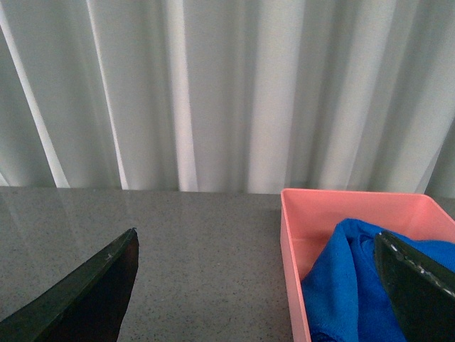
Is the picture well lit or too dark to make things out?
It is well lit enough to make things out clearly.
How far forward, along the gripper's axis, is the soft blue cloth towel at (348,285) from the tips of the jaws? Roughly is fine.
approximately 14 cm
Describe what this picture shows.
A blue cloth lies in a pink bin on a grey speckled surface, with a pale curtain behind and dark gripper fingers at both sides.
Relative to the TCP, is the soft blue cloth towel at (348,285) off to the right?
yes
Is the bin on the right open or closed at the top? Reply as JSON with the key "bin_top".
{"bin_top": "open"}
